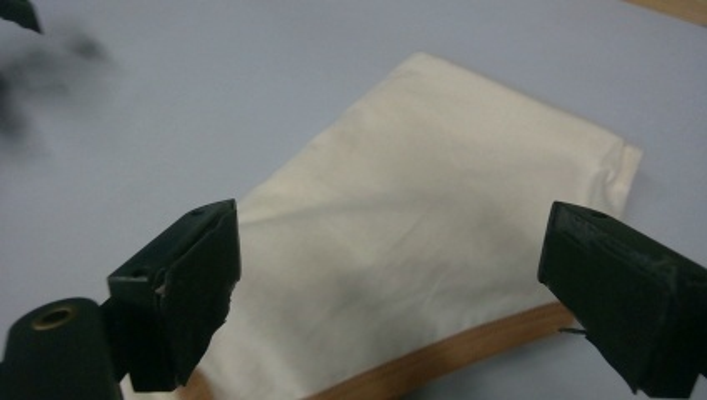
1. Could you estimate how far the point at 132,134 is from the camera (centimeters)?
25.1
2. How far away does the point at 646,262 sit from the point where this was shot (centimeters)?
6.4
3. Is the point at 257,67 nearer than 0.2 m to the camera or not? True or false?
false
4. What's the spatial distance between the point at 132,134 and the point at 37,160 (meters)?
0.070
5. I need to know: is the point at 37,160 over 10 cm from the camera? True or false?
true
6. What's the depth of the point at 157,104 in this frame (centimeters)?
26.6
